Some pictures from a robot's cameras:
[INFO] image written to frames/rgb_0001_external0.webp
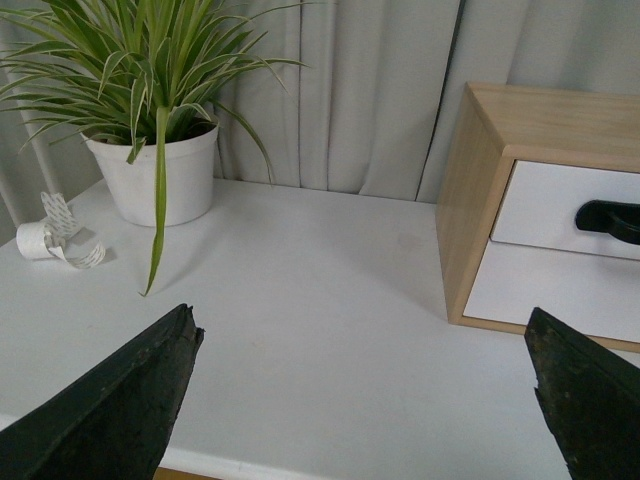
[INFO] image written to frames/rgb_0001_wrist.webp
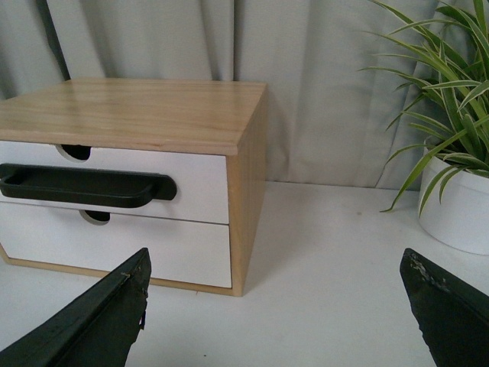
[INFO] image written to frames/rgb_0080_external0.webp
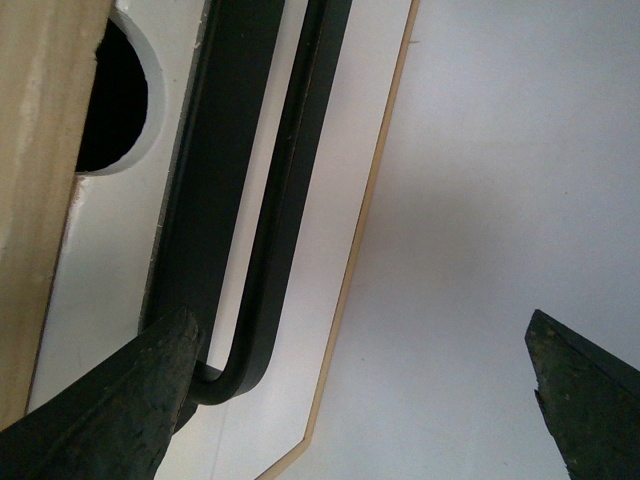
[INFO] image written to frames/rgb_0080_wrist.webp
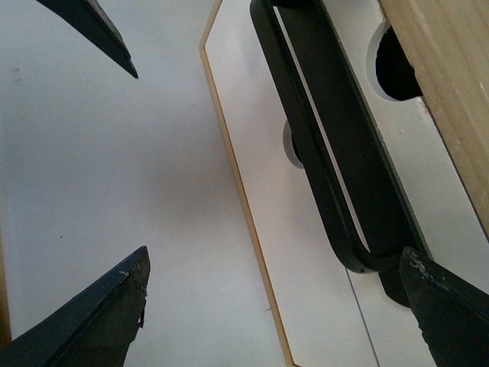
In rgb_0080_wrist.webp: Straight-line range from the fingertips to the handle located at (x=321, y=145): 6.6 centimeters.
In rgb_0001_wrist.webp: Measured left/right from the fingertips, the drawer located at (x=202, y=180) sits 4.9 centimeters left.
